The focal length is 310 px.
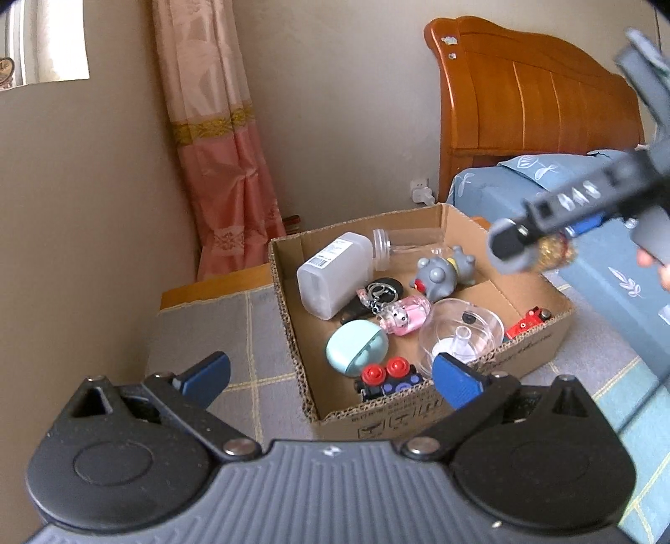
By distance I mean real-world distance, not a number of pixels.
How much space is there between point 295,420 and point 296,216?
3.340 feet

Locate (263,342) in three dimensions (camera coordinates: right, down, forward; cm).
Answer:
(-7.5, 6.7, 33.6)

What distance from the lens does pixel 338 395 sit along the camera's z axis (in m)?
0.259

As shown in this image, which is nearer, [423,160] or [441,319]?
[441,319]

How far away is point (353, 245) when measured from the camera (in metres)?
0.330

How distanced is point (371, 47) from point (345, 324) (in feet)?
3.578

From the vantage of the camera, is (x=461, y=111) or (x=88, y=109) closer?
(x=88, y=109)

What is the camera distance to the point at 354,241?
335 millimetres

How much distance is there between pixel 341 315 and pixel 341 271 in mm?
51

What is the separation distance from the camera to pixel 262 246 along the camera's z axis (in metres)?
0.866

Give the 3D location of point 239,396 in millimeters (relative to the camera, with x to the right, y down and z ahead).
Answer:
(-90, 113, 280)

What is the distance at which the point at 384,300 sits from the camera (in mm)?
329

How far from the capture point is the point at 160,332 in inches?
13.99

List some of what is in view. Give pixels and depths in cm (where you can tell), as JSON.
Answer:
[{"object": "white plastic bottle", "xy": [335, 274], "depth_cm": 31.0}, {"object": "red train", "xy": [528, 320], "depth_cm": 24.0}, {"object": "grey toy", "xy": [442, 274], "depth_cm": 31.9}, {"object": "clear jar", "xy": [406, 247]}, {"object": "pink keychain", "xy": [404, 318], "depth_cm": 29.1}, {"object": "pink curtain", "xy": [222, 176], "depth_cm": 76.6}]

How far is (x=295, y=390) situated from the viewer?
0.939ft

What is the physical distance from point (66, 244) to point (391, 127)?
3.744 feet

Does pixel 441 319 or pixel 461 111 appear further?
pixel 461 111

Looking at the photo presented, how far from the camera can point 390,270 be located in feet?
1.290
